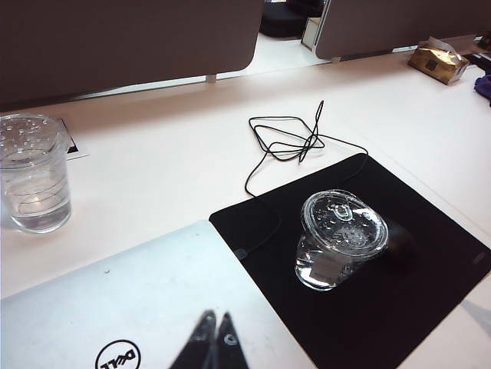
- How far from the tips of my gripper is the cup at column 34, row 141?
A: 76.4 centimeters
B: 36.7 centimeters
- B
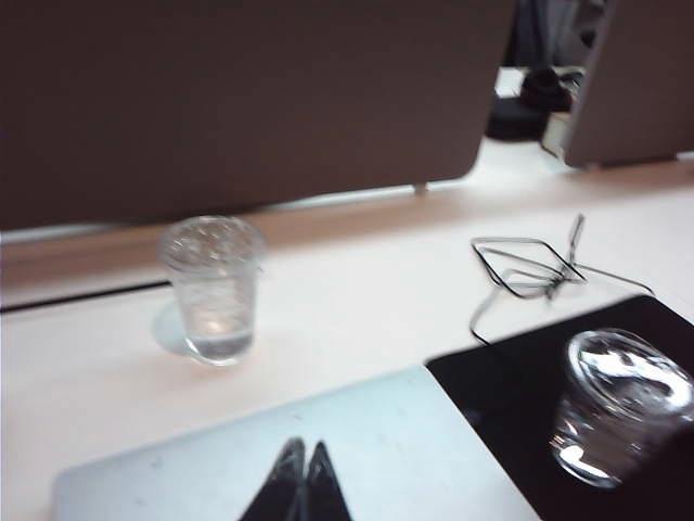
- How far from the tips of my gripper is the cup at column 210, row 254?
A: 36.6 centimeters
B: 17.4 centimeters
- A
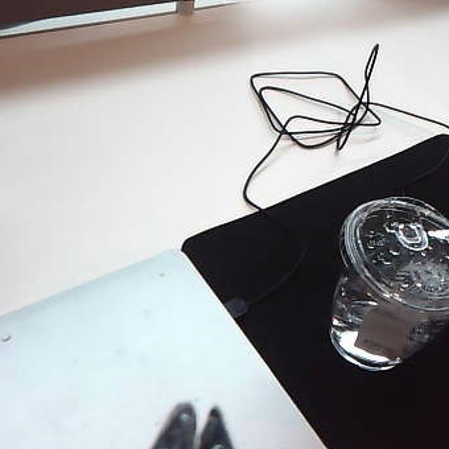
- How far from the tips of my gripper is the lid at column 415, row 259?
A: 15.1 centimeters
B: 7.3 centimeters
C: 31.1 centimeters
D: 64.0 centimeters
- C
